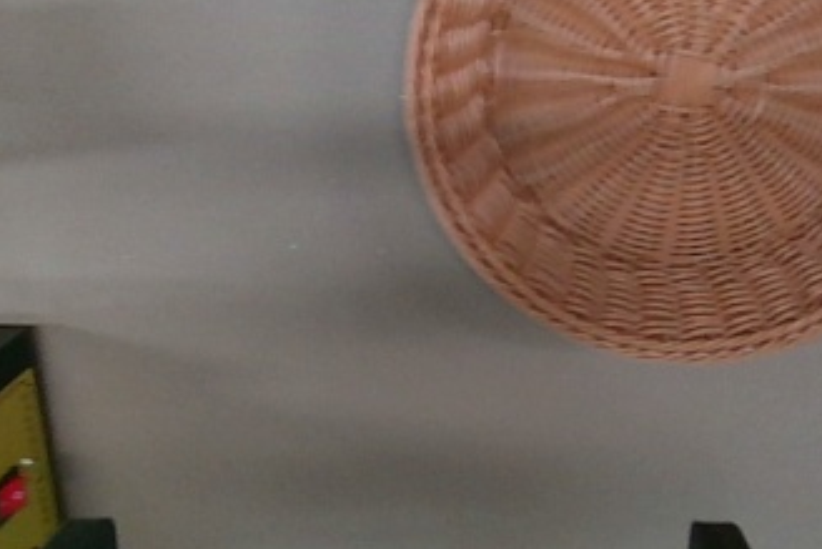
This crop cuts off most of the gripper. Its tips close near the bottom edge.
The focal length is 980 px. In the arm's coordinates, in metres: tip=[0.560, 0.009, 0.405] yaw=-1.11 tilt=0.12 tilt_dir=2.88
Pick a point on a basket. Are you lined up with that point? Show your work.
Basket: at (700, 68)
Spot straight below the gripper: (513, 140)
Gap right in the image ≈ 0.102 m
Gap up in the image ≈ 0.040 m
Image right, in the arm's axes = (cos(yaw), sin(yaw)) = (cos(-1.11), sin(-1.11)) = (0.445, -0.896)
Image up, in the arm's axes = (-sin(yaw), cos(yaw)) = (0.896, 0.445)
Move = gap right × image right + gap up × image up = 0.102 × (0.445, -0.896) + 0.040 × (0.896, 0.445) = (0.081, -0.074) m
Target = tip + move = (0.560, 0.009) + (0.081, -0.074) = (0.641, -0.065) m
Distance to move = √(0.081² + (-0.074)²) = 0.110 m
Lined up (within 0.02 m)? 0.110 ≥ 0.02, so no
